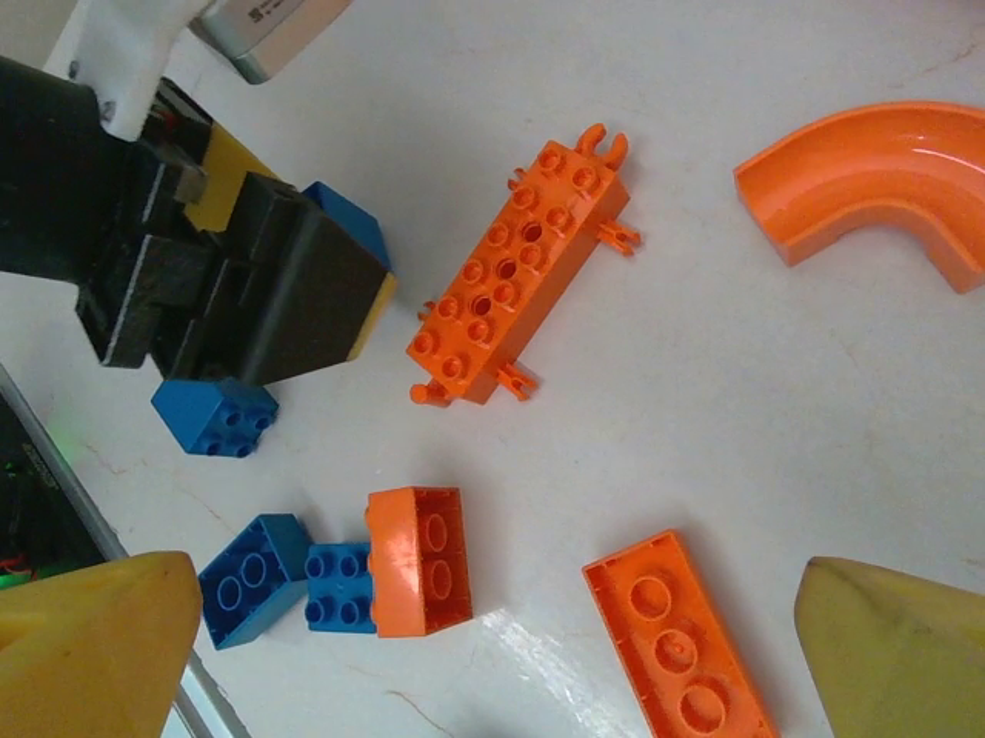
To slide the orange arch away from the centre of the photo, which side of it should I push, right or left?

left

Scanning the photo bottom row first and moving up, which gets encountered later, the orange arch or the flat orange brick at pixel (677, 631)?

the orange arch

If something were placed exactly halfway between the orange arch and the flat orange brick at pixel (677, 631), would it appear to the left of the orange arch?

yes

